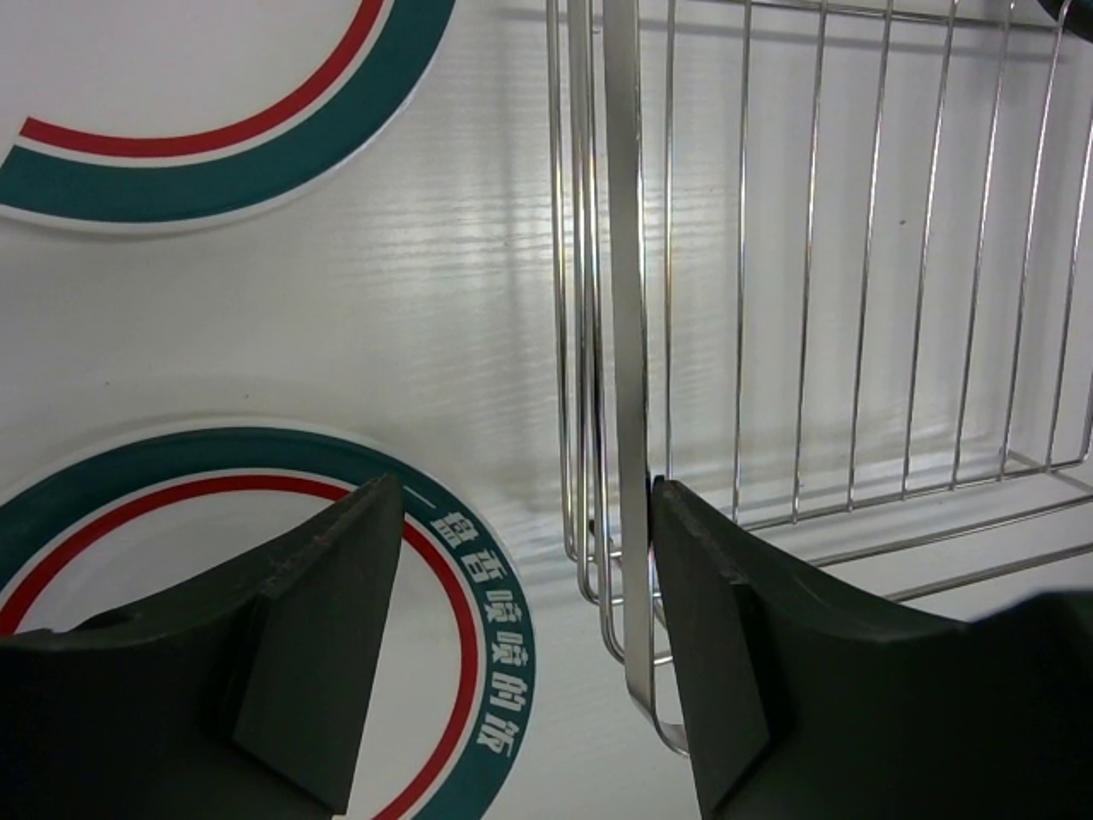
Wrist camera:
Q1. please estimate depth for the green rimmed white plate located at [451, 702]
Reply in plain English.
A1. Close to 0.261m.

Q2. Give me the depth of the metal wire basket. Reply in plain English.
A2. Estimated at 0.282m.

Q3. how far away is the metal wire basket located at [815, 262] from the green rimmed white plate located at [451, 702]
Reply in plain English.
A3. ~0.234m

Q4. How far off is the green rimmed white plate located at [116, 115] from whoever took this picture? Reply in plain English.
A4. The camera is 0.191m from the green rimmed white plate located at [116, 115].

